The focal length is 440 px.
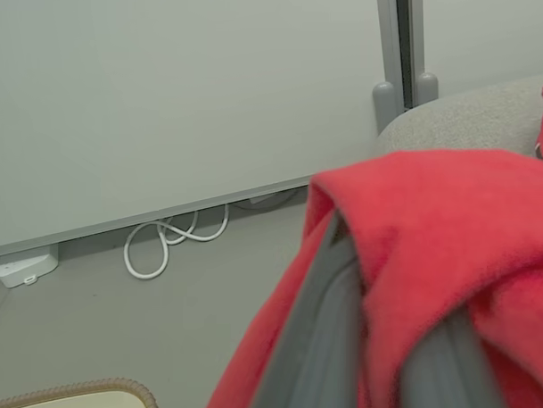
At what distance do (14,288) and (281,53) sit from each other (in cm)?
66.2

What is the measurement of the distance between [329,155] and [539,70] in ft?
1.413

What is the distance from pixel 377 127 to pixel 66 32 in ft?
1.634

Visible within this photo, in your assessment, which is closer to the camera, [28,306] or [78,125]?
[78,125]

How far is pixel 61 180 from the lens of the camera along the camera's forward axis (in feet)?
2.730

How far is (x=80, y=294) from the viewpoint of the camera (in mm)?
887

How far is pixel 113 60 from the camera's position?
27.45 inches

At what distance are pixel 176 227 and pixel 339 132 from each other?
1.267 feet

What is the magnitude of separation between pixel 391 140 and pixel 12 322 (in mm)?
754

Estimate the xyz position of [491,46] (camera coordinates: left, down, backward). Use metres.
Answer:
(-0.378, -0.275, -0.683)

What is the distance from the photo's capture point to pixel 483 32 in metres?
0.666

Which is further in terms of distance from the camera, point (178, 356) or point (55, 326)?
point (55, 326)

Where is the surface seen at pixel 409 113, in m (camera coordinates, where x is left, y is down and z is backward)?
(-0.148, -0.098, -0.455)

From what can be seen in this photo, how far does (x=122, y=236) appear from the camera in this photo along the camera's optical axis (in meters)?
0.981

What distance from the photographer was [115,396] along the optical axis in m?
0.536

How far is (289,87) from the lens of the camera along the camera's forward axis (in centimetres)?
73.0

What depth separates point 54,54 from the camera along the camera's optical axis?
0.692 metres

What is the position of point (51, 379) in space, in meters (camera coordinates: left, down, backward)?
(0.318, 0.258, -0.763)

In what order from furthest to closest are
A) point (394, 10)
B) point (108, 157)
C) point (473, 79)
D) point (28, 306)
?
point (28, 306) → point (108, 157) → point (473, 79) → point (394, 10)

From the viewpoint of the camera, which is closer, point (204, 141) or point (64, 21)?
point (64, 21)

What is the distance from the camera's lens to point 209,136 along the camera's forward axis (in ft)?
2.575

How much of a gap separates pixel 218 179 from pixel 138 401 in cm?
41.1

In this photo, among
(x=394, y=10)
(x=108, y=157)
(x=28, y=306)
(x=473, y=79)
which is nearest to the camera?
(x=394, y=10)
